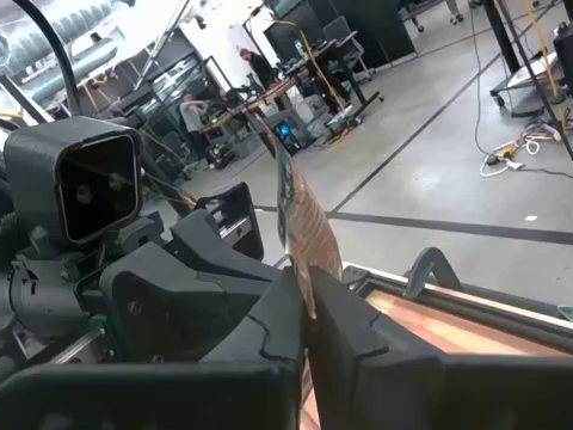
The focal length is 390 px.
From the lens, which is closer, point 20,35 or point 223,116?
point 20,35

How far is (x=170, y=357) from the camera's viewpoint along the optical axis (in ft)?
0.51

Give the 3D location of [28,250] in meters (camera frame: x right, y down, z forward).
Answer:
(-0.125, 0.017, 0.179)

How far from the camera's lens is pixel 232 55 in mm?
5196

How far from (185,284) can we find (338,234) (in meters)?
2.66

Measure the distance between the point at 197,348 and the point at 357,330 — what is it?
105 millimetres

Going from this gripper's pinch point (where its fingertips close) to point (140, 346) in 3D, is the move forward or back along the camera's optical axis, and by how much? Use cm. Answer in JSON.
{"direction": "forward", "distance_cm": 3.7}

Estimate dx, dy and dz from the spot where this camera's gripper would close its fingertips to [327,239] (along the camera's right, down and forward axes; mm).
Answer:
(7, -12, 2)

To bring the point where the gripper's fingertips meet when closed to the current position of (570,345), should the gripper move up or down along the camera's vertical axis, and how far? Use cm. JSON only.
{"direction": "down", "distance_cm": 11.9}

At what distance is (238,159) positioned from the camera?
221.10 inches

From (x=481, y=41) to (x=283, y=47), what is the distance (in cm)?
230.7

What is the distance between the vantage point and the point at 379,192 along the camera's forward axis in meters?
2.96

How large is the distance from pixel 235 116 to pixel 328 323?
5.32m

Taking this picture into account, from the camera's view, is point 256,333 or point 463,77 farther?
point 463,77

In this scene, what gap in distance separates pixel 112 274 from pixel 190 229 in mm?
46

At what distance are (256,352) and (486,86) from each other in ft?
13.00

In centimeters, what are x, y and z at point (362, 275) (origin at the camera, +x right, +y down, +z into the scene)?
(13.5, 10.8, 70.3)

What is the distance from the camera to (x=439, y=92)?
13.229 feet

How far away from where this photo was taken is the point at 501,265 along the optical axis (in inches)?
67.54

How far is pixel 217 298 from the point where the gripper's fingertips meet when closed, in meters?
0.05

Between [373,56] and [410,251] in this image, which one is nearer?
[410,251]

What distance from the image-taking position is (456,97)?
3636 mm

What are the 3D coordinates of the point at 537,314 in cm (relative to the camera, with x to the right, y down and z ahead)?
(30.1, 12.0, 47.6)

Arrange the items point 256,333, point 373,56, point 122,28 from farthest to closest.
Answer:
point 373,56 > point 122,28 > point 256,333

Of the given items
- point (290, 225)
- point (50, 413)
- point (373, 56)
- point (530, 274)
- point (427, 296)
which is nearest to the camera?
point (50, 413)

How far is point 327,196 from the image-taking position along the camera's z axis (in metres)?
3.46

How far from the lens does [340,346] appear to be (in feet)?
0.23
